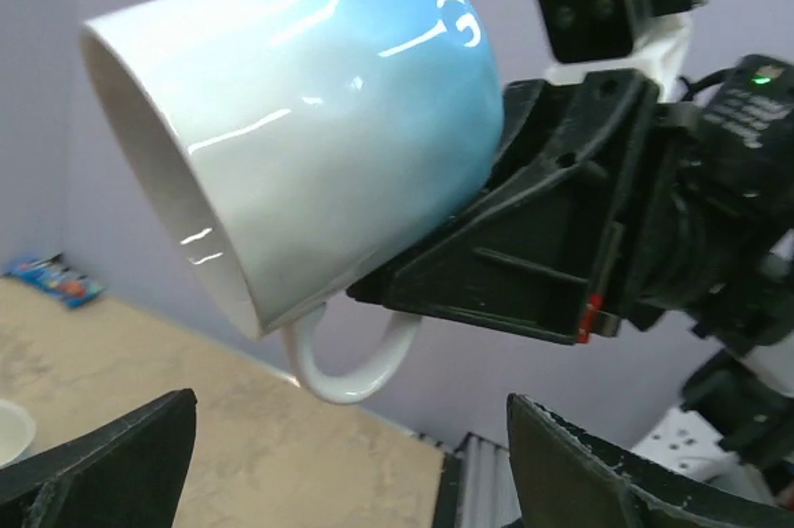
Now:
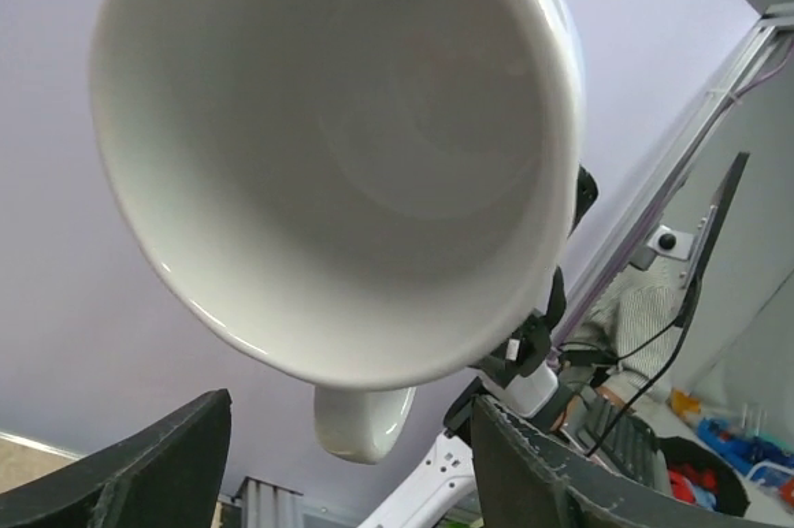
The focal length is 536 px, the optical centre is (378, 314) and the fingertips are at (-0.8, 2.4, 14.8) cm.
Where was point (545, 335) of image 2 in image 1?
[791, 300]
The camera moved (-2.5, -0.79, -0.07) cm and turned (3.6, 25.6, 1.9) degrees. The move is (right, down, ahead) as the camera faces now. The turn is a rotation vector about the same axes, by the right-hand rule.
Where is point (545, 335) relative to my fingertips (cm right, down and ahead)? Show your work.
Same point in image 1: (791, 300)
Lens distortion: too large to triangulate
Depth by eye ≈ 35.9 cm
Right of the camera = (x - centre x) · depth / focal length = (545 - 378) · 35.9 / 536 = 11.2 cm
Down from the camera = (y - centre y) · depth / focal length = (335 - 314) · 35.9 / 536 = 1.4 cm
From the fingertips = (right, down, depth) - fingertips = (11.2, 1.4, 35.9) - (-0.8, 2.4, 14.8) = (12.0, -1.0, 21.1) cm
Between the fingers? no
